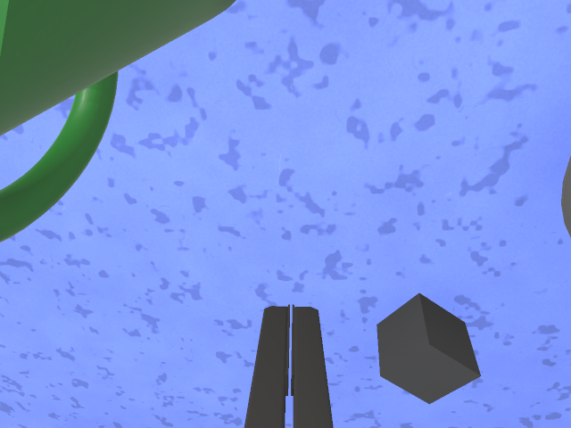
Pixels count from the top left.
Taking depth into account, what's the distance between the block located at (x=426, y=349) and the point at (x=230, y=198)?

93 millimetres.

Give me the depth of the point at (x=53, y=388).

256 millimetres.

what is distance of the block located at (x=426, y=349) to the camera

152 millimetres.

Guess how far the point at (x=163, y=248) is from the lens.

178 millimetres.

